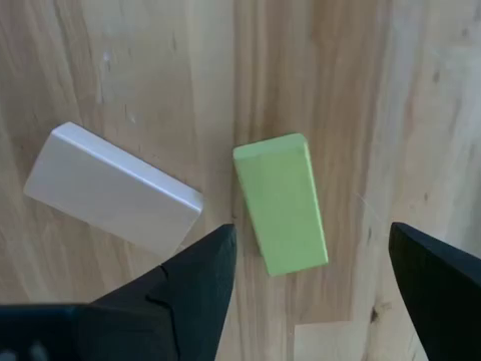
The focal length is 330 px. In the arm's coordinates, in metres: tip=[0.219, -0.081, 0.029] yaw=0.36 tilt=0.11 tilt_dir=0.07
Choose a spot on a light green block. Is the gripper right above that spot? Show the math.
Light green block: at (282, 218)
Spot straight below the gripper: (303, 199)
Error right in the image ≈ -0.009 m
Error up in the image ≈ -0.009 m
Image right, in the arm's axes = (cos(yaw), sin(yaw)) = (cos(0.36), sin(0.36)) = (0.936, 0.352)
Image up, in the arm's axes = (-sin(yaw), cos(yaw)) = (-0.352, 0.936)
Move = error right · image right + error up · image up = -0.009 · (0.936, 0.352) + (-0.009) · (-0.352, 0.936) = (-0.005, -0.012) m
Target = tip + move = (0.219, -0.081) + (-0.005, -0.012) = (0.214, -0.093) m
Distance to move = √((-0.005)² + (-0.012)²) = 0.013 m
Lined up (within 0.02 m)? 0.013 < 0.02, so yes
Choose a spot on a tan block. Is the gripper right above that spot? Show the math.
Tan block: at (114, 202)
Spot straight below the gripper: (303, 199)
Error right in the image ≈ -0.078 m
Error up in the image ≈ -0.002 m
Image right, in the arm's axes = (cos(yaw), sin(yaw)) = (cos(0.36), sin(0.36)) = (0.936, 0.352)
Image up, in the arm's axes = (-sin(yaw), cos(yaw)) = (-0.352, 0.936)
Move = error right · image right + error up · image up = -0.078 · (0.936, 0.352) + (-0.002) · (-0.352, 0.936) = (-0.072, -0.029) m
Target = tip + move = (0.219, -0.081) + (-0.072, -0.029) = (0.147, -0.110) m
Distance to move = √((-0.072)² + (-0.029)²) = 0.078 m
Lined up (within 0.02 m)? 0.078 ≥ 0.02, so no
